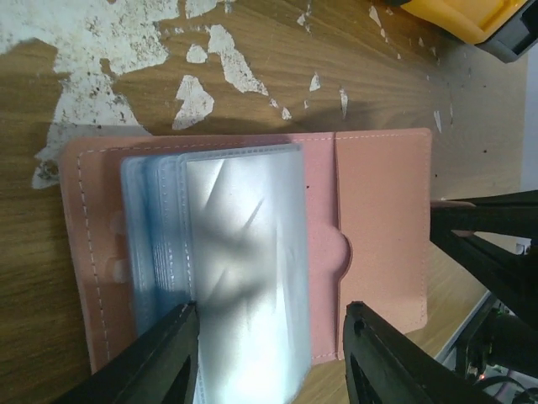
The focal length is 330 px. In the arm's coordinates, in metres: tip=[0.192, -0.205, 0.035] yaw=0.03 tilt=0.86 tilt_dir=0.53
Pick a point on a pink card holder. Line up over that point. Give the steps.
Pink card holder: pixel (366, 177)
Going straight down, the gripper lands at: (254, 317)
Offset right in the picture ≈ 0.064 m
Offset up in the picture ≈ 0.042 m
Picture right, in the arm's axes = (cos(yaw), sin(yaw)) = (cos(0.03), sin(0.03)) = (1.000, 0.030)
Picture up, in the arm's axes = (-sin(yaw), cos(yaw)) = (-0.030, 1.000)
Move = offset right * picture right + offset up * picture up = 0.064 * (1.000, 0.030) + 0.042 * (-0.030, 1.000) = (0.063, 0.044) m
Target = tip + move = (0.192, -0.205) + (0.063, 0.044) = (0.255, -0.161) m
Distance to move = sqrt(0.063^2 + 0.044^2) = 0.077 m
Lined up before the move (within 0.02 m)? 0.077 >= 0.02, so no
